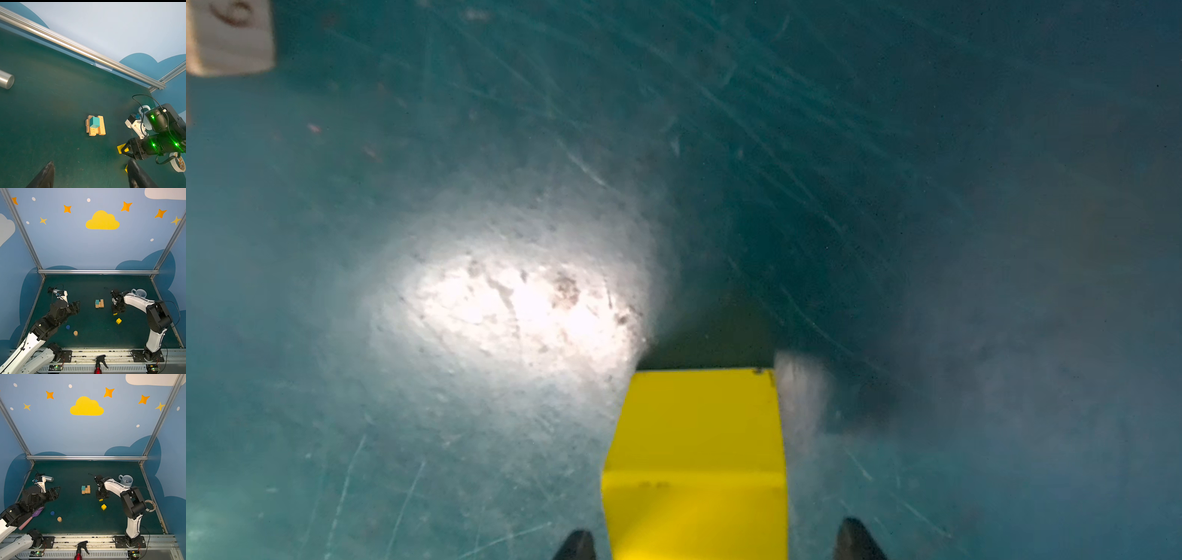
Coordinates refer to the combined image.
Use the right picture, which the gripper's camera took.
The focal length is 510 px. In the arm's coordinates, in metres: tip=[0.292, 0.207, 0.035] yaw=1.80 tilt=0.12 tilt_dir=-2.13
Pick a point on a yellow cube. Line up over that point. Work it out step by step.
Yellow cube: pixel (698, 490)
Where the gripper would land: (696, 553)
Offset right in the picture ≈ 0.000 m
Offset up in the picture ≈ 0.019 m
Picture right, in the arm's axes = (cos(yaw), sin(yaw)) = (cos(1.80), sin(1.80)) = (-0.227, 0.974)
Picture up, in the arm's axes = (-sin(yaw), cos(yaw)) = (-0.974, -0.227)
Move = offset right * picture right + offset up * picture up = 0.000 * (-0.227, 0.974) + 0.019 * (-0.974, -0.227) = (-0.019, -0.004) m
Target = tip + move = (0.292, 0.207) + (-0.019, -0.004) = (0.273, 0.203) m
Length of the move = sqrt((-0.019)^2 + (-0.004)^2) = 0.019 m
Lined up before the move (within 0.02 m)? 0.019 < 0.02, so yes
